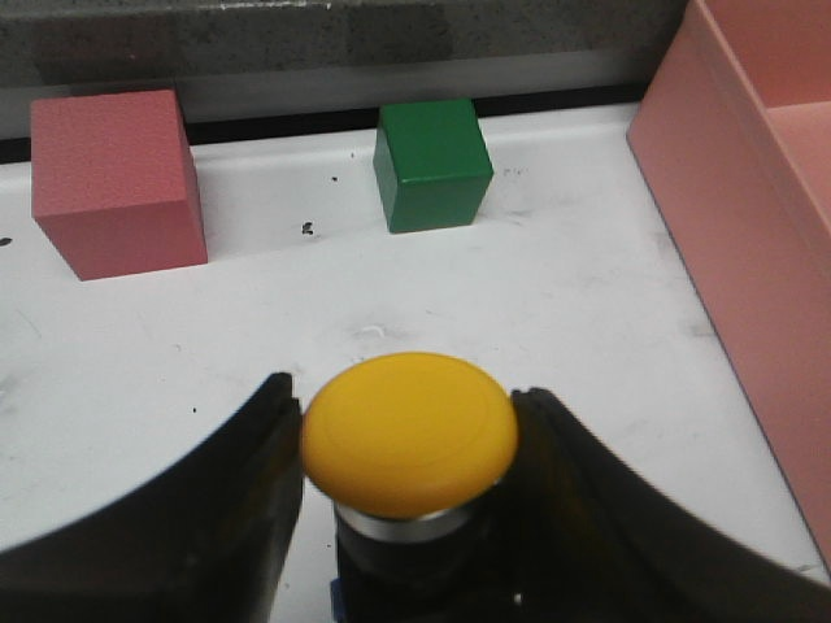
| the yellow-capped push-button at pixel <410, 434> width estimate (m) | 0.036 |
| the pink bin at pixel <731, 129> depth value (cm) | 30.3 |
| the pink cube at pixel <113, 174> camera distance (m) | 0.271 |
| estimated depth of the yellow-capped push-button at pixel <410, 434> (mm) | 105 |
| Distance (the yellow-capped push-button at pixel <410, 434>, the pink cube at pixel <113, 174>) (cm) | 22.1 |
